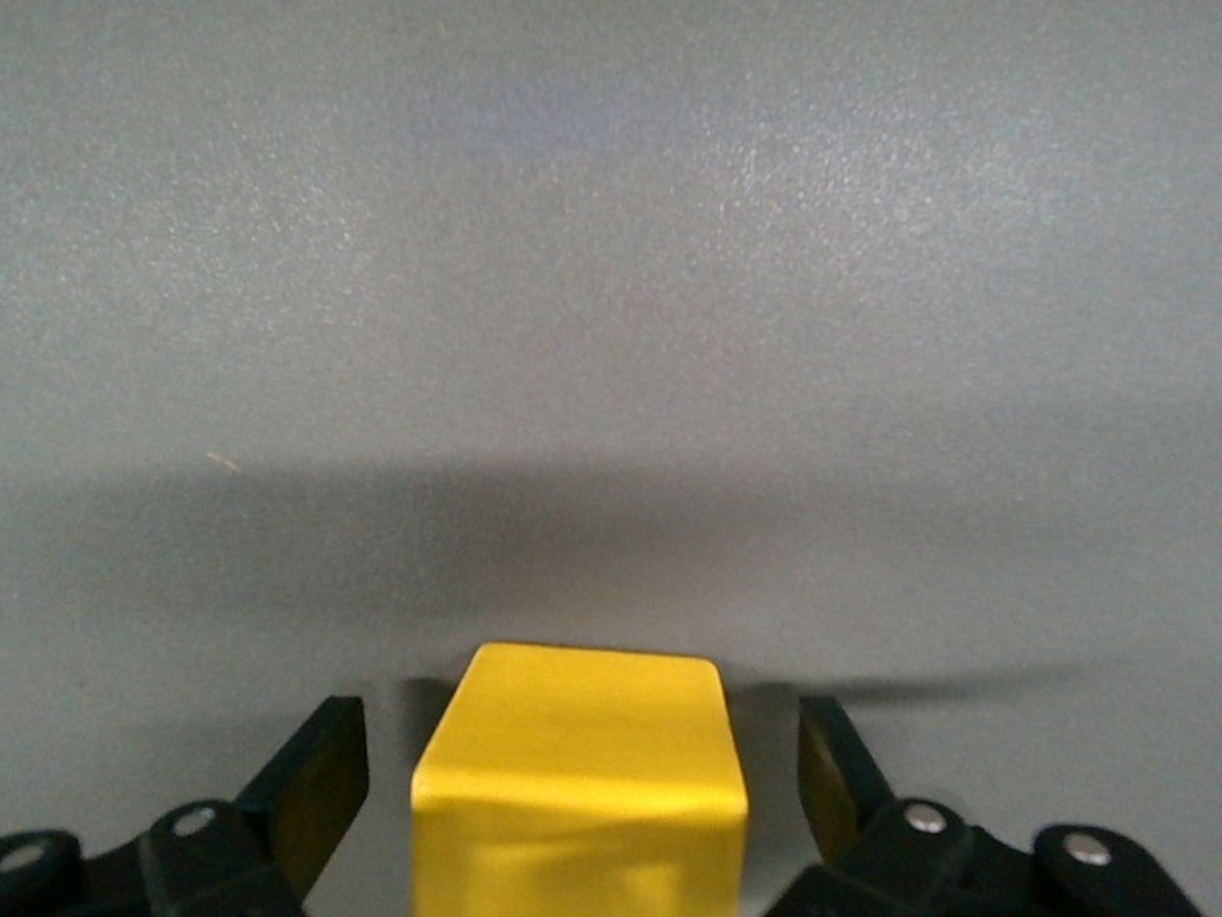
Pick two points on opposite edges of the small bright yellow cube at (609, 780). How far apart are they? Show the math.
Actual size ≈ 4.7 cm
Endpoints: (413, 780), (741, 780)
Size in the image = 741 - 413 = 328 px
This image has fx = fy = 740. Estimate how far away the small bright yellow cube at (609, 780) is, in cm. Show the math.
Depth = focal length × actual size / size in the image = 740 × 4.7 / 328 = 10.6 cm
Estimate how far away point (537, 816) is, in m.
0.102
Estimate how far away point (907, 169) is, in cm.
14.0
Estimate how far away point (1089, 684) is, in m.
0.154
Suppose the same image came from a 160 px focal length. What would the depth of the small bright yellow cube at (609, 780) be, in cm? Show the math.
Depth = focal length × actual size / size in the image = 160 × 4.7 / 328 = 2.3 cm
